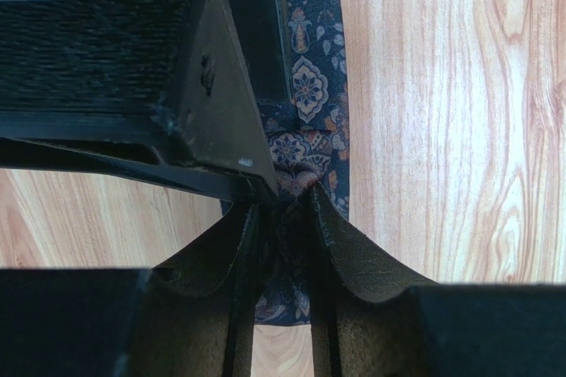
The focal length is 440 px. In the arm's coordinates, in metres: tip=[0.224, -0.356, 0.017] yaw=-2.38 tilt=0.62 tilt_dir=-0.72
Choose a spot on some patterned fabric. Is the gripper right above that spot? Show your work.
Patterned fabric: pixel (306, 124)
Where the gripper would land: (285, 195)
Error right in the picture ~ 0.006 m
Error up in the picture ~ 0.024 m
Picture right, in the arm's axes = (cos(yaw), sin(yaw)) = (cos(-2.38), sin(-2.38)) = (-0.724, -0.690)
Picture up, in the arm's axes = (-sin(yaw), cos(yaw)) = (0.690, -0.724)
Move = error right * picture right + error up * picture up = 0.006 * (-0.724, -0.690) + 0.024 * (0.690, -0.724) = (0.012, -0.022) m
Goal = tip + move = (0.224, -0.356) + (0.012, -0.022) = (0.236, -0.378) m
Distance to move = sqrt(0.012**2 + (-0.022)**2) = 0.025 m
Lined up (within 0.02 m)? 0.025 >= 0.02, so no
